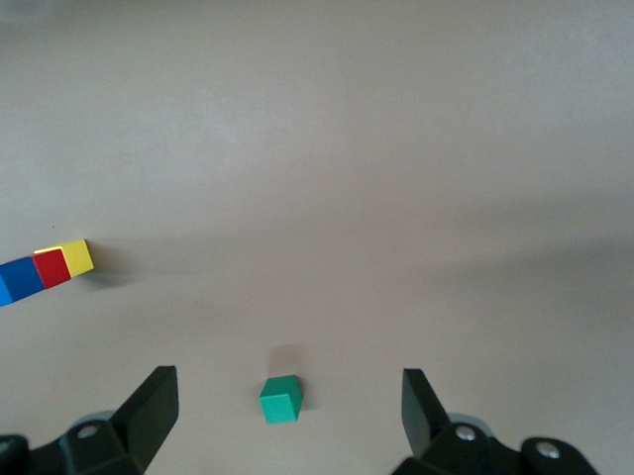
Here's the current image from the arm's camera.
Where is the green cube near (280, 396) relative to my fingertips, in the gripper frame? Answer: The gripper should go 4.3 centimetres to the left, 21.8 centimetres down and 37.9 centimetres forward.
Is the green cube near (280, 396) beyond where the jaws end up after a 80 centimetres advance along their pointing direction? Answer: no
